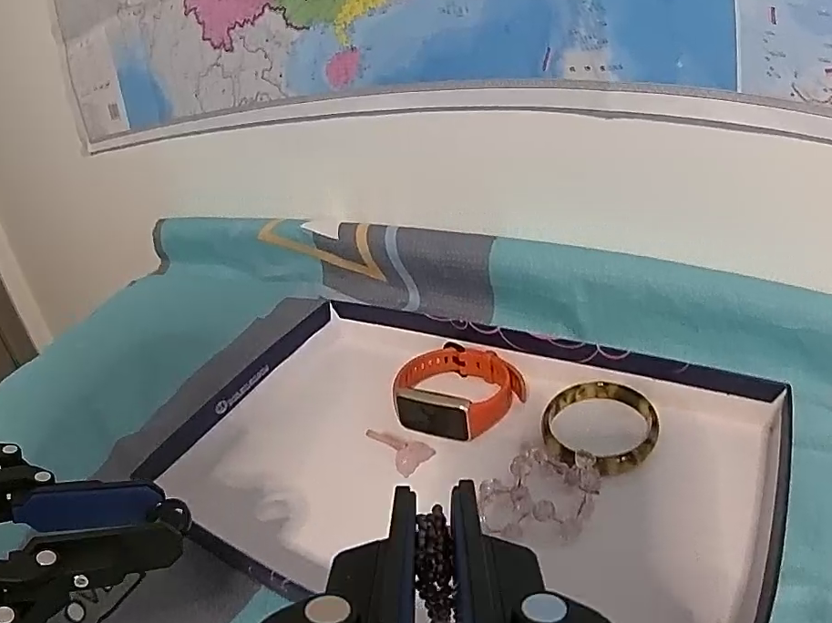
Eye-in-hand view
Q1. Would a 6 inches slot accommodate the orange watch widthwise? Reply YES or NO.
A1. YES

